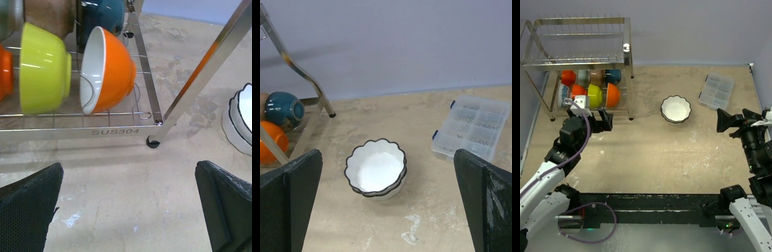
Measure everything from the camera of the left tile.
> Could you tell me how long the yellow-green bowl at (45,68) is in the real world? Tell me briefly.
0.095m.
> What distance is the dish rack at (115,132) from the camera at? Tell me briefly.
0.309m from the camera.
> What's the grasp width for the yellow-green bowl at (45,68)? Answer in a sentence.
I'd put it at 0.059m.
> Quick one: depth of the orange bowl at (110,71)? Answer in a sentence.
I'd say 0.263m.
